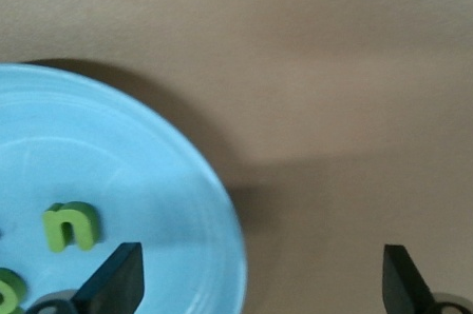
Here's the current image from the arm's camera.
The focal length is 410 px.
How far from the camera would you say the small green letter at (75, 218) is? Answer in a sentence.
Its depth is about 0.203 meters.
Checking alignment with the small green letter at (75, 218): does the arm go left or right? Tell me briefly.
Left, no doubt.
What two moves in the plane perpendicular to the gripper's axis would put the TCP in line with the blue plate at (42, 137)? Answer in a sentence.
Move the gripper 0.111 meters left and 0.047 meters up.
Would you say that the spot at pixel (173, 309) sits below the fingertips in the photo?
Yes.
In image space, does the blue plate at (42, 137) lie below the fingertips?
No.
